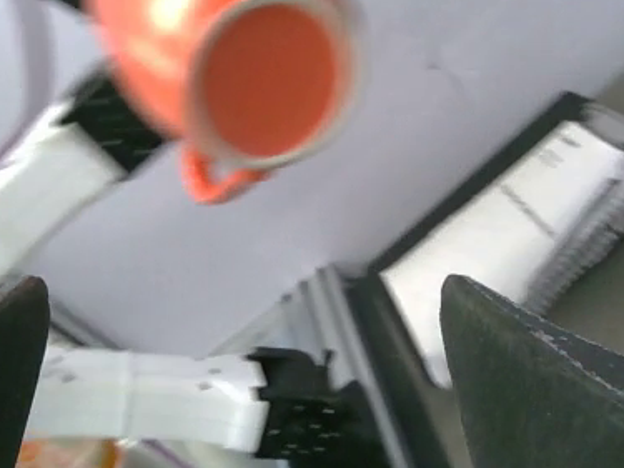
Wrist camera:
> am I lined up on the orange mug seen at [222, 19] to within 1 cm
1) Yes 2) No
2) No
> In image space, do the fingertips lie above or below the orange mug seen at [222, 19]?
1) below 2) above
1) below
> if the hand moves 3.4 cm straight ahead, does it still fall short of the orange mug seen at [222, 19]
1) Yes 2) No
1) Yes
